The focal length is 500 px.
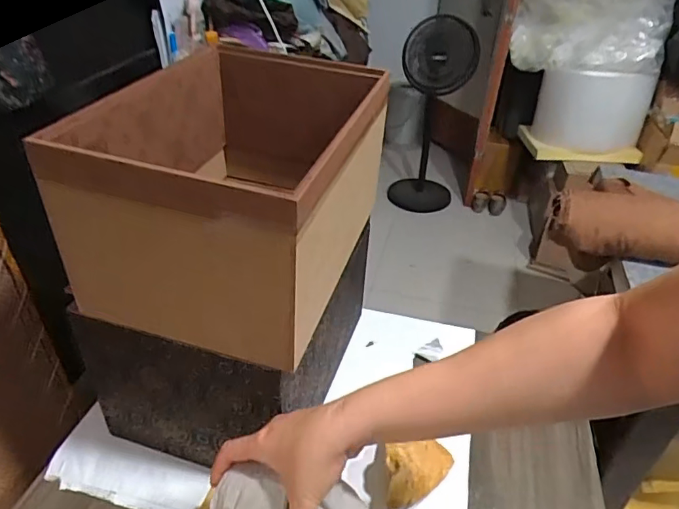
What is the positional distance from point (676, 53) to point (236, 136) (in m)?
2.46

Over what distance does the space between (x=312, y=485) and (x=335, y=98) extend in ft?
1.69

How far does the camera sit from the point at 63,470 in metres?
0.65

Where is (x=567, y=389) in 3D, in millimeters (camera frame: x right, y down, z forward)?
(158, 94, 350)

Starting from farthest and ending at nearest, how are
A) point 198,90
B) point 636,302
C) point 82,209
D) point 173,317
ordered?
point 198,90 > point 173,317 > point 82,209 > point 636,302

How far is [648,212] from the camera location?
1.09 metres

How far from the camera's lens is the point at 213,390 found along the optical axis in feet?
1.83

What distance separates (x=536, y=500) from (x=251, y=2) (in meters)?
1.25

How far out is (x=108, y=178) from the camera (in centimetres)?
42.5

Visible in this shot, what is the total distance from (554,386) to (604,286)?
51.38 inches

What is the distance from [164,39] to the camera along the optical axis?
1.06 meters

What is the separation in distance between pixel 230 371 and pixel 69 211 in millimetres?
219

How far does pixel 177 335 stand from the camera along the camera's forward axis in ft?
1.71

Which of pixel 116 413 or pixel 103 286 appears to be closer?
pixel 103 286

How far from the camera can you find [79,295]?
1.742 feet

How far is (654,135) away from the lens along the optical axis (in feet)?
7.95

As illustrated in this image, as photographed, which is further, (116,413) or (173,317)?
(116,413)

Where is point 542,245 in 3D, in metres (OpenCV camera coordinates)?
(1.024, -0.048, 2.547)

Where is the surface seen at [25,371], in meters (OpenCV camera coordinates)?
(-0.477, 0.178, 0.768)

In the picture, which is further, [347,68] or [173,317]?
[347,68]

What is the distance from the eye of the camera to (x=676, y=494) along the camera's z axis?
50.11 inches

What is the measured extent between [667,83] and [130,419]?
2707 millimetres

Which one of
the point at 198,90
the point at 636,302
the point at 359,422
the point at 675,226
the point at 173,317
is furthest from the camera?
the point at 675,226
